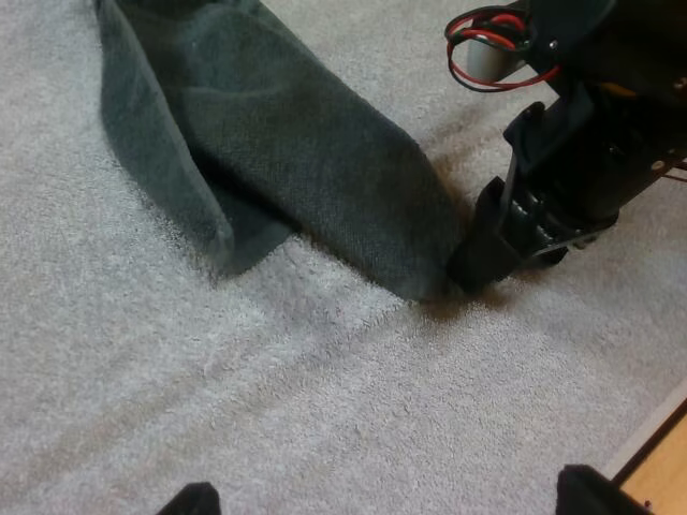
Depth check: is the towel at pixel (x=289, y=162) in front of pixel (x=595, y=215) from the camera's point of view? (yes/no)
no
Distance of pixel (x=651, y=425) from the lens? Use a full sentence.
Pixel (x=651, y=425) is at a depth of 329 millimeters.
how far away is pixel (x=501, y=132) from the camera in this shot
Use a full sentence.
As far as I can tell, pixel (x=501, y=132) is 384 millimeters from the camera.
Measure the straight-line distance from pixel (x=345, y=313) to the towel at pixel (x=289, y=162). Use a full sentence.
A string stretched from pixel (x=345, y=313) to the towel at pixel (x=289, y=162) would measure 87 millimeters.
